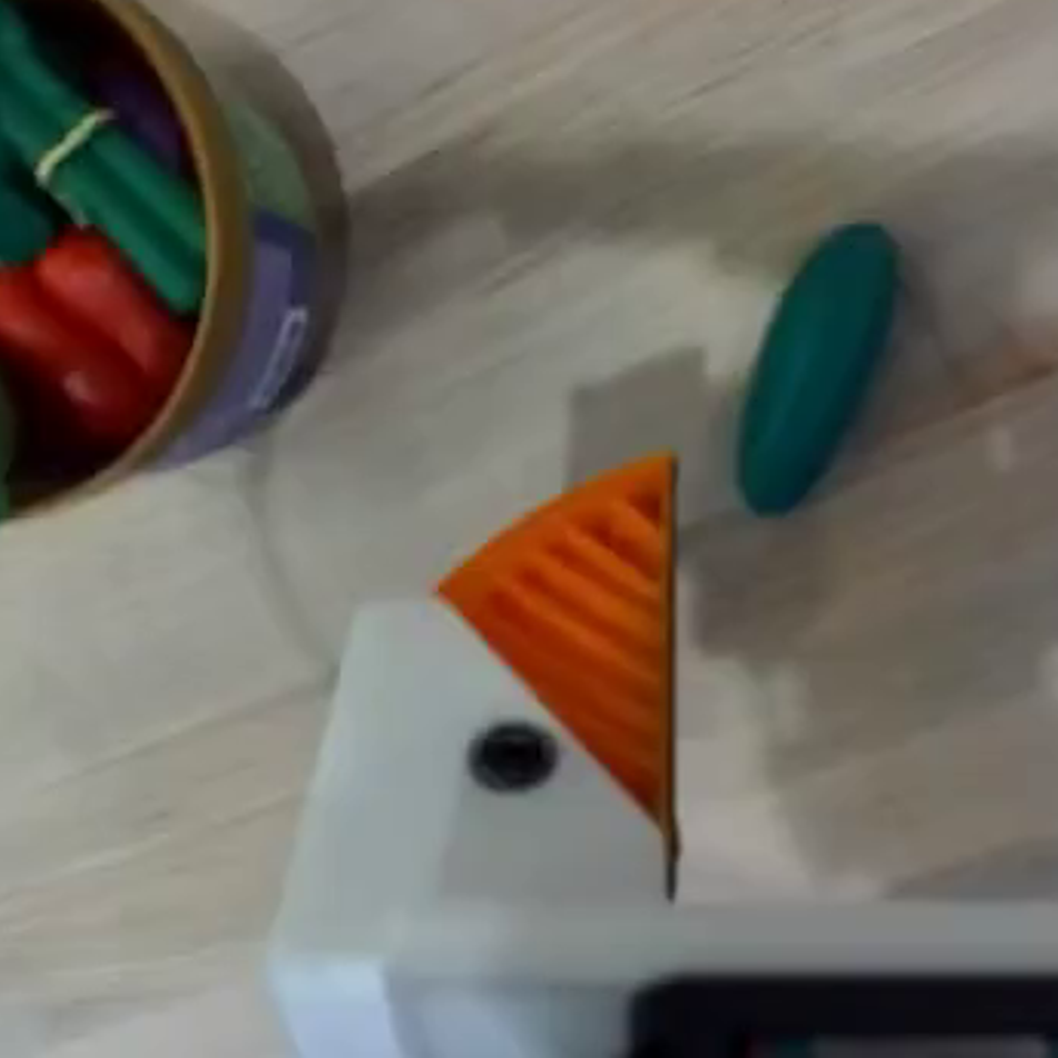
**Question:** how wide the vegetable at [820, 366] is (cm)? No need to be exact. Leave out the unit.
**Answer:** 3

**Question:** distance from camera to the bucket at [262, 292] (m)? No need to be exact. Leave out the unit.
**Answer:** 0.30

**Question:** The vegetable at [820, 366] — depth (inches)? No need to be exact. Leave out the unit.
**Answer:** 12

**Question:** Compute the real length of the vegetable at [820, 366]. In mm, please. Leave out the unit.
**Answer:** 88

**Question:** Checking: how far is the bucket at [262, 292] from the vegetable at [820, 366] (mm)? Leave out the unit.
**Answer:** 155

